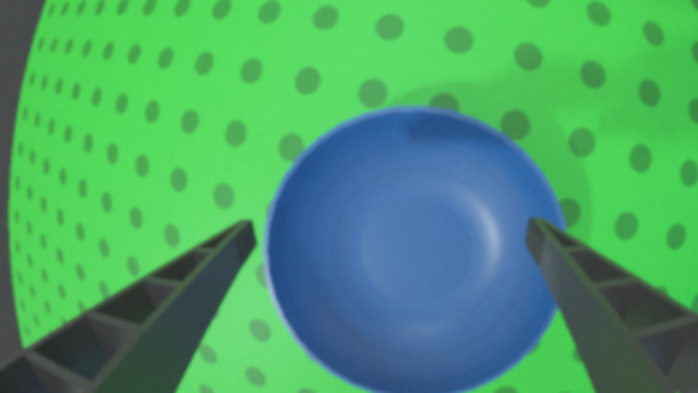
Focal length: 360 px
The z-distance from the camera to the bowl at (411, 252) is 22.8 centimetres.
When the spot at (659, 183) and the spot at (174, 152) are compared by distance to the camera, the closer is the spot at (659, 183).
The spot at (516, 309) has a depth from the camera of 19.5 centimetres.
Along the camera's viewing axis, the spot at (440, 243) is 22.2 centimetres out.
From the viewpoint of this photo, the spot at (342, 249) is 23.8 centimetres away.
